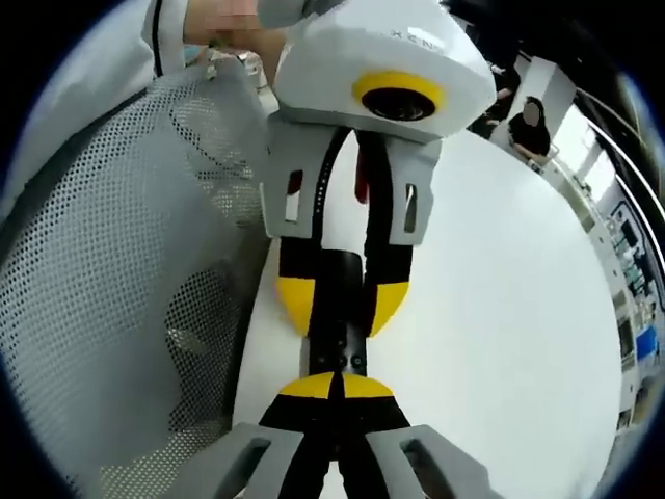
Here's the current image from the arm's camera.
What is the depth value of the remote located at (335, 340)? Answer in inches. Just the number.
5.5
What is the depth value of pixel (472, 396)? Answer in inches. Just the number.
5.3
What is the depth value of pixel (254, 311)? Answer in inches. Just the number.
6.0
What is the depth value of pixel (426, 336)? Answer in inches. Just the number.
6.3
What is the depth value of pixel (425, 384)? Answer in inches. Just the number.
5.5
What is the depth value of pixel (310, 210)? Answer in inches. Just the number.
4.4
